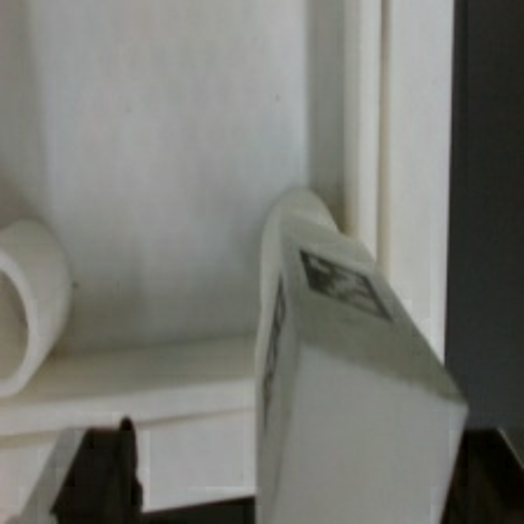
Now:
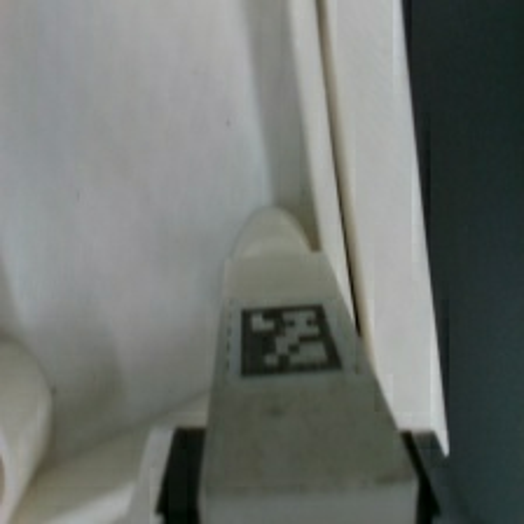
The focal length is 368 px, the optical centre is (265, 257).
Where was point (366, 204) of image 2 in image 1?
[400, 213]
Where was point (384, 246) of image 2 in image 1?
[411, 257]
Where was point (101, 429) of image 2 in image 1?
[116, 338]
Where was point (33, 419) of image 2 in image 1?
[55, 302]
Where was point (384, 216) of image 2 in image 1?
[414, 230]
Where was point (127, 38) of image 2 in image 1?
out of view
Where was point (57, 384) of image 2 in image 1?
[79, 279]
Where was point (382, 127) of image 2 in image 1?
[423, 151]
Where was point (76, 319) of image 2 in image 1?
[108, 223]
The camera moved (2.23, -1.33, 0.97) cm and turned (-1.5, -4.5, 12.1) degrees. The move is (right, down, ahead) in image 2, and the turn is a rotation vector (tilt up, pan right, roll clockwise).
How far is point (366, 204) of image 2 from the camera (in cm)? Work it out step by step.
In image 1: (400, 213)
Lens distortion: small, but non-square pixels can throw off triangulation
Estimated depth ≈ 11.3 cm
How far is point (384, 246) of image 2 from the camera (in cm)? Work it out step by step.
In image 1: (411, 257)
Lens distortion: small
Without the rotation = (411, 257) rotated by (1.5, 4.5, -12.1) degrees = (441, 212)
Parallax in x = 441 − 384 = 57 px
Pixels from centre = 441 − 265 = 176 px
Depth = (focal length × move right − pixels from centre × move ahead) ÷ parallax = (368 × 2.23 − 176 × 0.97) ÷ 57 = (820.64 − 170.72) ÷ 57 = 649.92 ÷ 57 = 11.4 cm
